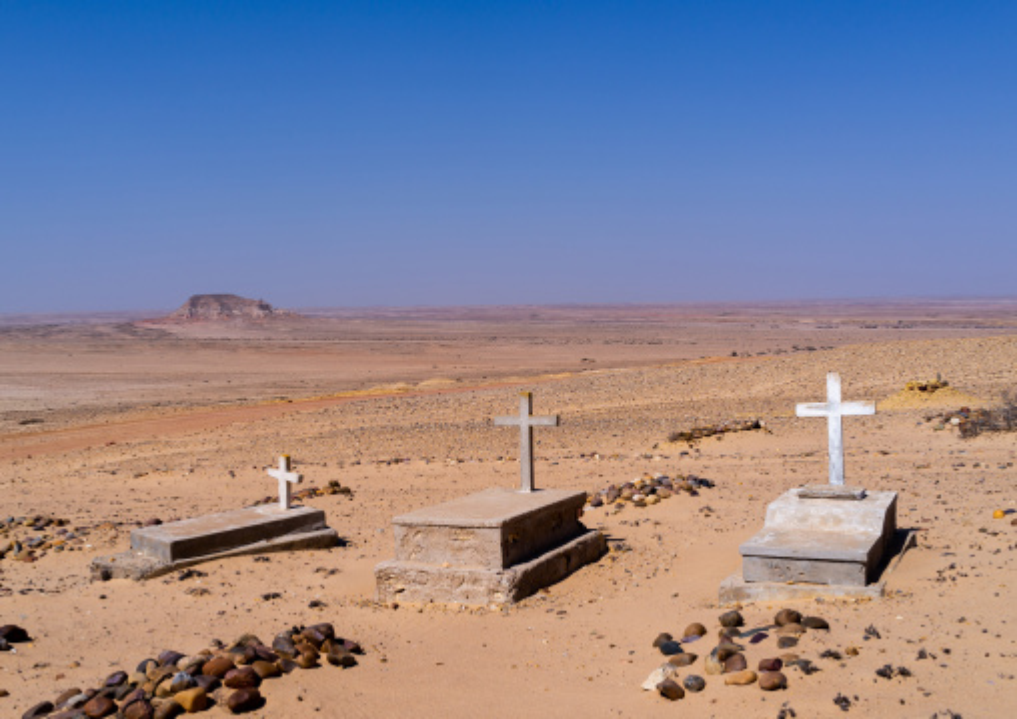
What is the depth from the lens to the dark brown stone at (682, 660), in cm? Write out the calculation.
Edge pixels: (668, 660), (697, 658)
True size across the view ≈ 19.8 cm
Size in pixels = √((697 - 668)² + (660 - 658)²) = 29 px
Focal length ≈ 1010 px
Depth = focal length · true size / size in pixels = 1010 · 19.8 / 29 = 689.6 cm
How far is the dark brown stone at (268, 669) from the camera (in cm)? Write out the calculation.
Edge pixels: (252, 669), (281, 669)
True size across the view ≈ 20.3 cm
Size in pixels = 281 - 252 = 29 px
Depth = focal length · true size / size in pixels = 1010 · 20.3 / 29 = 707.0 cm
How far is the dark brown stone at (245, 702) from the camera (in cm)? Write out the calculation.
Edge pixels: (226, 704), (264, 697)
True size across the view ≈ 25.4 cm
Size in pixels = √((264 - 226)² + (704 - 697)²) = 39 px
Depth = focal length · true size / size in pixels = 1010 · 25.4 / 39 = 657.8 cm
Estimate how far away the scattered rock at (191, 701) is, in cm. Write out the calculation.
Edge pixels: (172, 698), (209, 698)
True size across the view ≈ 23.5 cm
Size in pixels = 209 - 172 = 37 px
Depth = focal length · true size / size in pixels = 1010 · 23.5 / 37 = 641.5 cm
